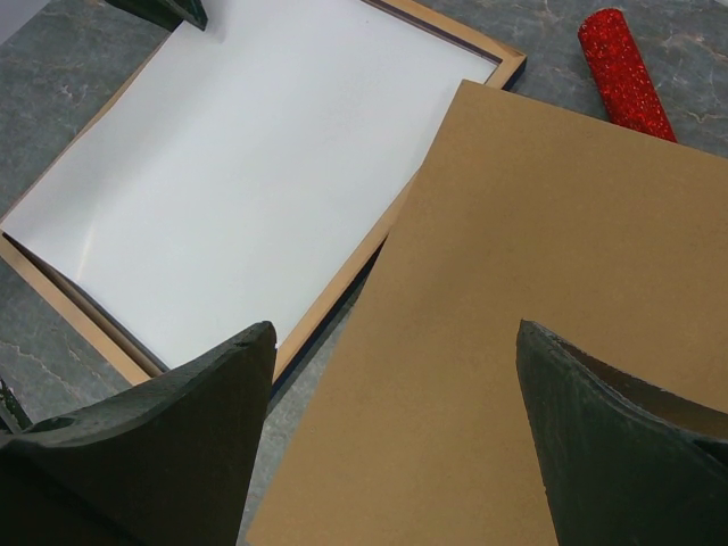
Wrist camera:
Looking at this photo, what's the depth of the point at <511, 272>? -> The range from the camera to the point at <511, 272> is 35.8 centimetres.
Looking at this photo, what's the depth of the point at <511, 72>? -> The range from the camera to the point at <511, 72> is 42.8 centimetres.
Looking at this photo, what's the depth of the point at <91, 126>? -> The range from the camera to the point at <91, 126> is 53.5 centimetres.
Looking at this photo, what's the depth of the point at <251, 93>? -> The range from the camera to the point at <251, 93> is 50.9 centimetres.
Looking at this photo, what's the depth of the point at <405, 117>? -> The range from the camera to the point at <405, 117> is 46.0 centimetres.
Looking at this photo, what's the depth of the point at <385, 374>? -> The range from the camera to the point at <385, 374> is 37.3 centimetres.
